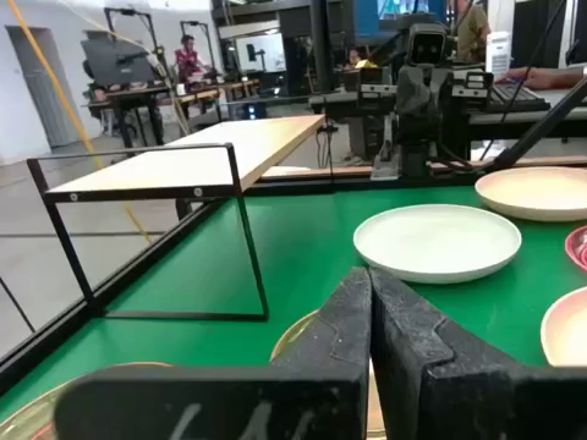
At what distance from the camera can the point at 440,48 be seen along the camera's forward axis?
21.07 inches

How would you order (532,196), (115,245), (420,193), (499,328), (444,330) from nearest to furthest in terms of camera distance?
1. (444,330)
2. (499,328)
3. (532,196)
4. (420,193)
5. (115,245)

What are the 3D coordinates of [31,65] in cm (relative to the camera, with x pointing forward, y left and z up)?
(524.2, 323.1, 191.9)

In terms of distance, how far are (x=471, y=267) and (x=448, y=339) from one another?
1.361 ft

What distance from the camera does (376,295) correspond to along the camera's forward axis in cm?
8.7

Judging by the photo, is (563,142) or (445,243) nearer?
(445,243)

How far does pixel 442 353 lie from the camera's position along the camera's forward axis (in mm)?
60

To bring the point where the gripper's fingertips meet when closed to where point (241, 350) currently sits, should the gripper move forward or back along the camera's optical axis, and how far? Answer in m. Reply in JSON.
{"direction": "forward", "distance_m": 0.263}

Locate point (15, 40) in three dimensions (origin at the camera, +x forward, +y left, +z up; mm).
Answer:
(5084, 3307, 2145)

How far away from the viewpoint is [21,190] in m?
4.546

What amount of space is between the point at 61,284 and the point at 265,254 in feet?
7.580

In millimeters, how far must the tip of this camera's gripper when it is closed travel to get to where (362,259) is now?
394

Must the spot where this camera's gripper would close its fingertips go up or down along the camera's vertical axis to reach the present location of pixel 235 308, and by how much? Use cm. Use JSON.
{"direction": "down", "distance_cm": 7.7}

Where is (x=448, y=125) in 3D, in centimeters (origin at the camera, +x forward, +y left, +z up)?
(103.2, -41.8, 25.6)

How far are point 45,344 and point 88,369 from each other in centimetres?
6.4

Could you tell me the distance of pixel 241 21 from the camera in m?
4.370

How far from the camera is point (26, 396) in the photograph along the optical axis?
0.360 meters

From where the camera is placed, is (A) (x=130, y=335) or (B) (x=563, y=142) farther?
(B) (x=563, y=142)

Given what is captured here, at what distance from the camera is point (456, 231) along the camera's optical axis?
524 millimetres

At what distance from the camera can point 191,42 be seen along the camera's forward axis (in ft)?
14.266

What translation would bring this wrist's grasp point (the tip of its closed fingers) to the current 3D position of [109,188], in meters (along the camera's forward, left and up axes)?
(0.271, 0.188, 0.048)

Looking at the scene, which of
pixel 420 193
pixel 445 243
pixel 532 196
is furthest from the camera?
pixel 420 193

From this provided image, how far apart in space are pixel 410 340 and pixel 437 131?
0.681 meters

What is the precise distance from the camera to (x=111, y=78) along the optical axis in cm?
382.0

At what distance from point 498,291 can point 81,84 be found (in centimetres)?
568.9

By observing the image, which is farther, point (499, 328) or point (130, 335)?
point (130, 335)

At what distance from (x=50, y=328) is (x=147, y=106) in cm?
391.3
